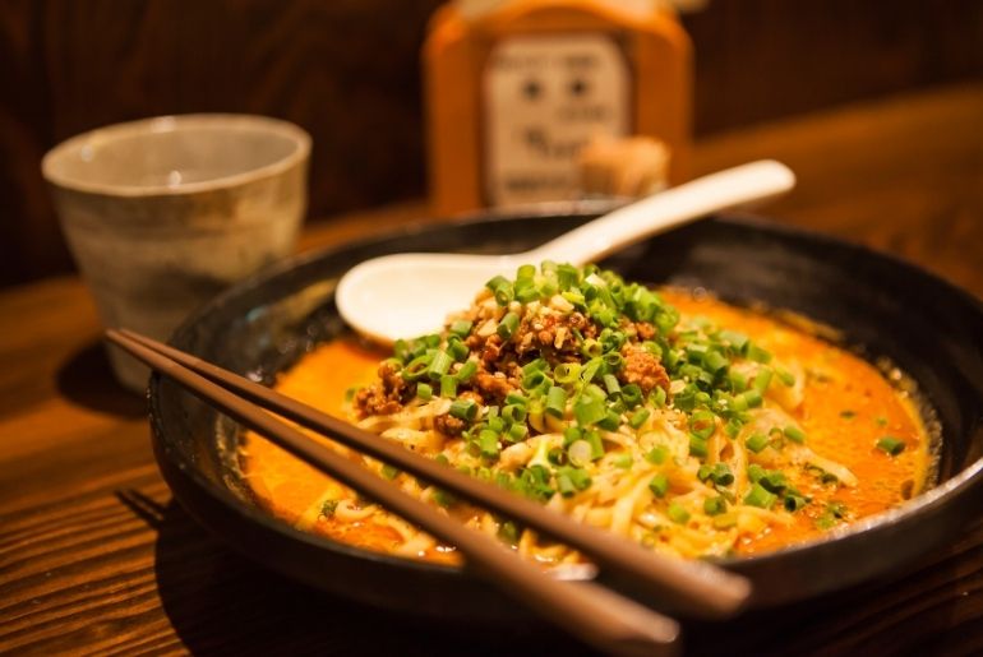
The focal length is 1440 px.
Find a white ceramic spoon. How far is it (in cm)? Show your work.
Pixel: (458, 274)
Opposite edges: (344, 313), (792, 175)
Span in the image = sqrt((792 - 344)^2 + (313 - 175)^2) = 469 px
Physical span: about 15.5 cm
Depth = focal length * physical span / span in the image = 1440 * 15.5 / 469 = 47.6 cm
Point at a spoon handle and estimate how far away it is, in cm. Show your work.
Pixel: (667, 211)
Opposite edges: (516, 259), (789, 170)
Span in the image = sqrt((789 - 516)^2 + (259 - 170)^2) = 287 px
Physical span: about 9.7 cm
Depth = focal length * physical span / span in the image = 1440 * 9.7 / 287 = 48.7 cm
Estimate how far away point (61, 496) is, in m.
0.420
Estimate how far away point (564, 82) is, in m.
0.572
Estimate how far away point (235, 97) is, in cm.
61.2
